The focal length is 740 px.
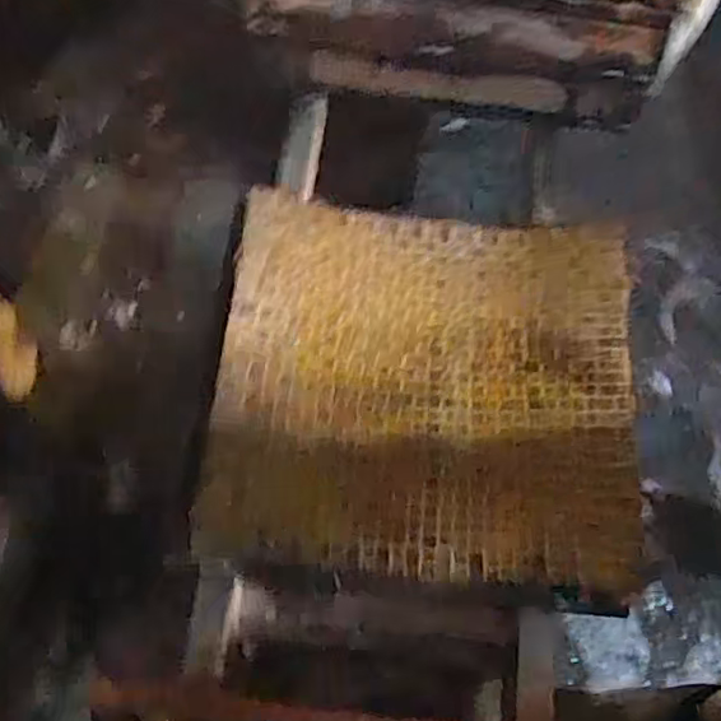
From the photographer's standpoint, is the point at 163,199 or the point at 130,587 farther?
the point at 163,199

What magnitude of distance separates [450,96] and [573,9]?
0.20 meters

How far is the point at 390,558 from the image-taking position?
0.78 meters

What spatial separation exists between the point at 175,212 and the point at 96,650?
3.229 feet

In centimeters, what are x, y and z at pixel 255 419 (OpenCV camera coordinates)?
(-11.8, 7.0, 83.3)

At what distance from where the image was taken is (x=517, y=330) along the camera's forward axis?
94.2 centimetres

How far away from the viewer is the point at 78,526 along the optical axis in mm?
1078

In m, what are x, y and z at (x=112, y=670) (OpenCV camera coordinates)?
(-0.381, 0.477, 1.083)

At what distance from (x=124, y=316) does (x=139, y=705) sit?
34.71 inches

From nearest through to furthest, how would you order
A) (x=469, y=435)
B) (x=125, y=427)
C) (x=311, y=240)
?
(x=469, y=435) < (x=311, y=240) < (x=125, y=427)

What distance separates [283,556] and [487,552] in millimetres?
223

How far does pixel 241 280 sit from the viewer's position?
91.9cm

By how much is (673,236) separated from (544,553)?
103.3 cm

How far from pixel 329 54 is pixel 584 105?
0.37 meters

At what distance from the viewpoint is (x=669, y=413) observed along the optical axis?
4.633 feet

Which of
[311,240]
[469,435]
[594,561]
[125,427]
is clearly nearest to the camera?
[594,561]

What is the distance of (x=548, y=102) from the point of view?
1.13 metres

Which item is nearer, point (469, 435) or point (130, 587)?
point (469, 435)

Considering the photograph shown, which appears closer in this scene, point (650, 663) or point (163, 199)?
point (650, 663)

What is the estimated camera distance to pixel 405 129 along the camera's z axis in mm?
1667

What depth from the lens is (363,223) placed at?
101.1 cm

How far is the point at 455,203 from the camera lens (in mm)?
1703

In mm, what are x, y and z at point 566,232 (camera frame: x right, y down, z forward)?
(273, -163, 1021)
